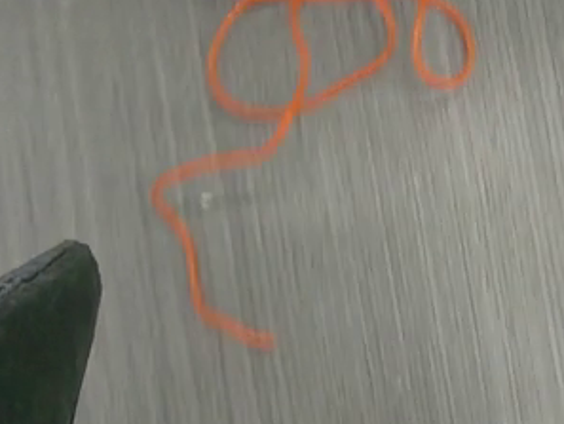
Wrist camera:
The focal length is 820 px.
**Looking at this photo, what's the depth of the surface at (131, 204)?**
11.6 inches

**Which has the larger depth value, the surface at (213, 145) or the surface at (88, 280)?**
The surface at (213, 145)

**Could you estimate how far the surface at (266, 263) is from the camera?**
11.3 inches

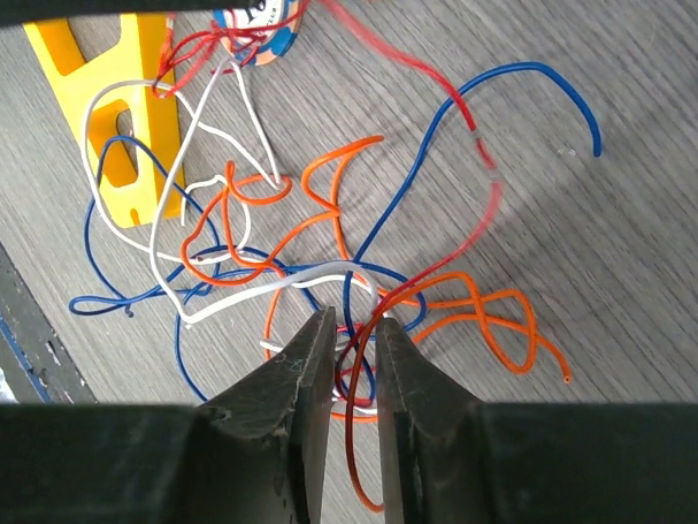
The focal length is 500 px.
**Looking at this photo, what's the depth of the surface at (18, 355)?**
14.6 inches

**Which has the larger depth value, the surface at (581, 441) or the surface at (613, 167)?**
The surface at (613, 167)

**Could you estimate how far the surface at (209, 248) is from the camera?**
8.7 inches

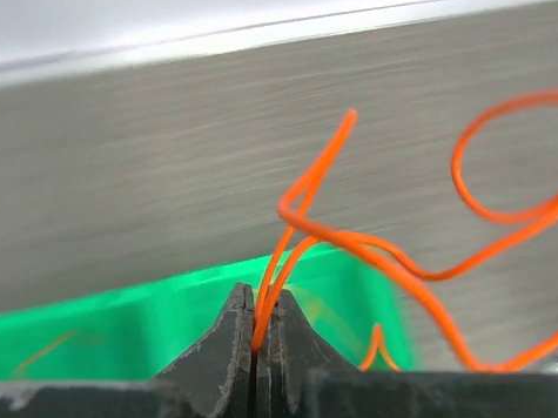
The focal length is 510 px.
**Looking at this photo, what's the depth of the surface at (528, 35)?**
21.8 inches

**Could you estimate how far the surface at (362, 335) is from the camera?**
16.8 inches

